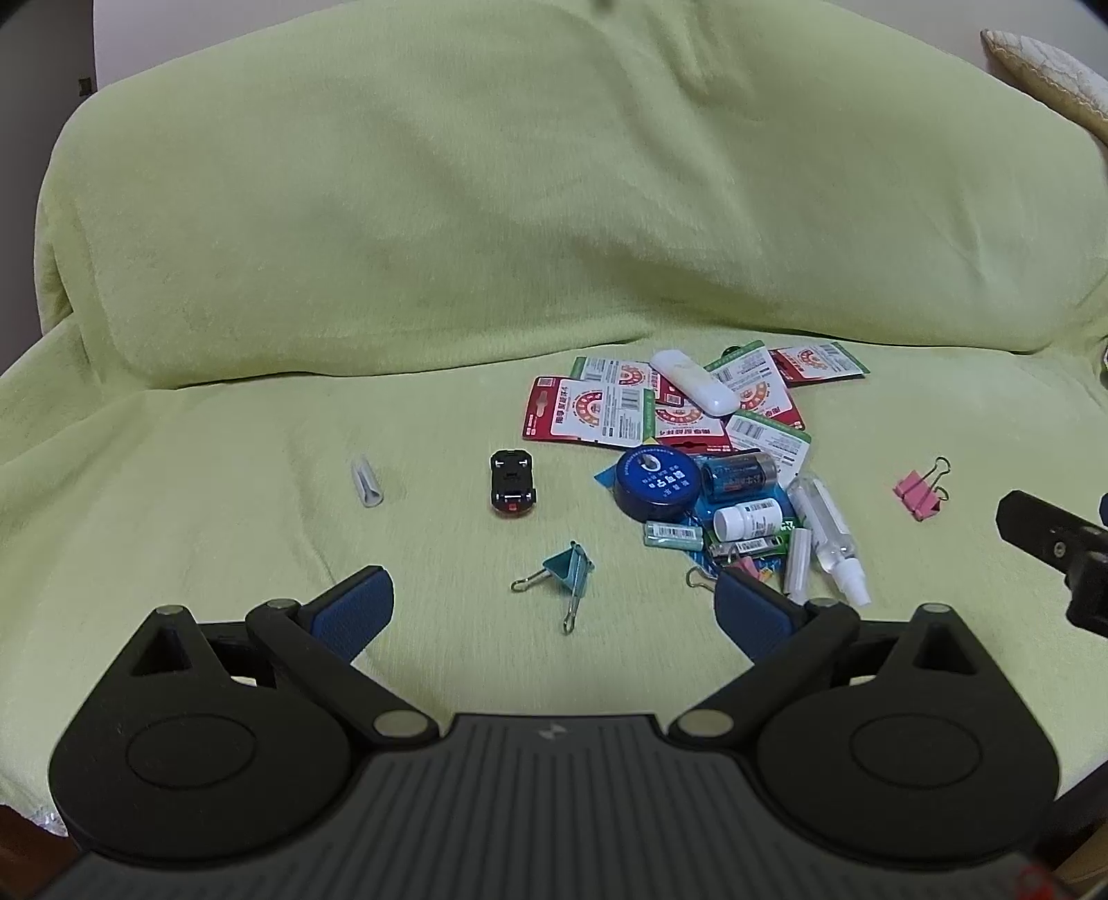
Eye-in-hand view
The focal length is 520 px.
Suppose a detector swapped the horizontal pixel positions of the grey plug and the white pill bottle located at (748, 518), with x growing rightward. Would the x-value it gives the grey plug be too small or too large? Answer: Too large.
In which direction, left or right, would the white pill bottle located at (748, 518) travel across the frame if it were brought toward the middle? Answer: Left.
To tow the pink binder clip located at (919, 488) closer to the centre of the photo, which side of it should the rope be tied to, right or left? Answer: Left.
